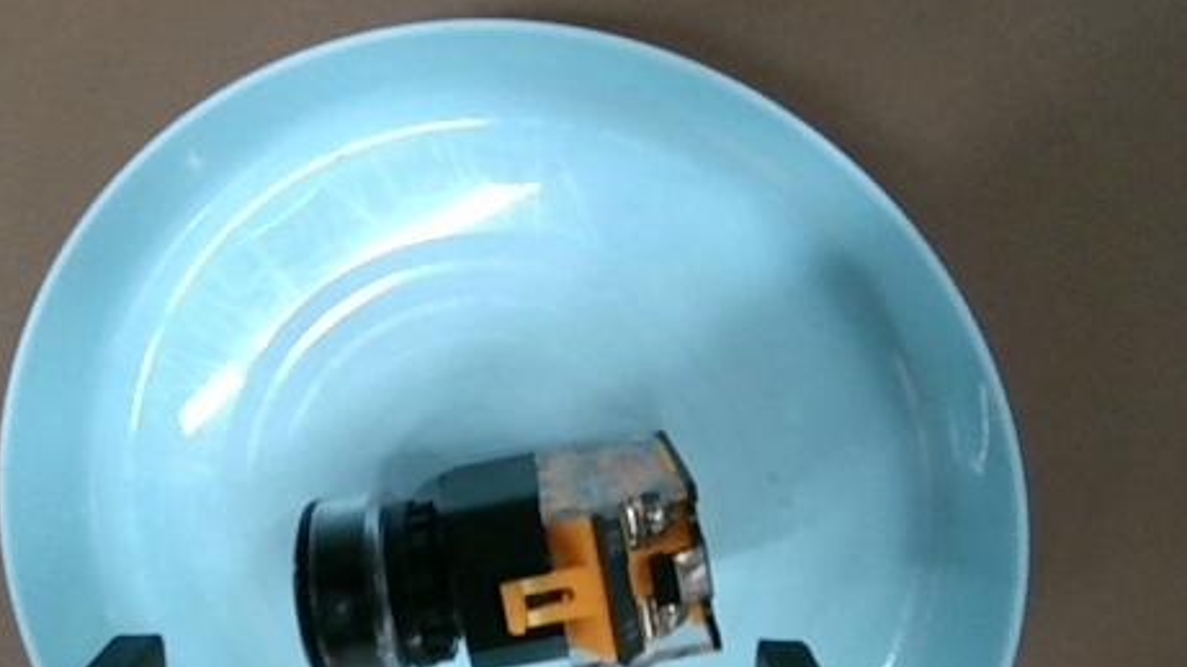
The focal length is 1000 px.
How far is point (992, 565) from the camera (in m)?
0.17
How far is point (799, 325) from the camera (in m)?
0.17
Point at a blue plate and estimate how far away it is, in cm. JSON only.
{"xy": [426, 248], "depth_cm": 18.3}
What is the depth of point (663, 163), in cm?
17.1
